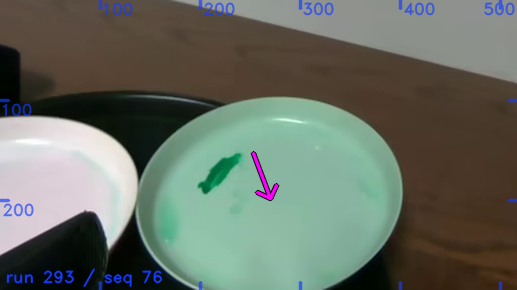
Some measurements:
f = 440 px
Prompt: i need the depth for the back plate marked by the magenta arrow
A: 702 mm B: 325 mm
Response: B: 325 mm

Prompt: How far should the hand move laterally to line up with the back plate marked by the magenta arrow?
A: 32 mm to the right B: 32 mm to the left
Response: B: 32 mm to the left

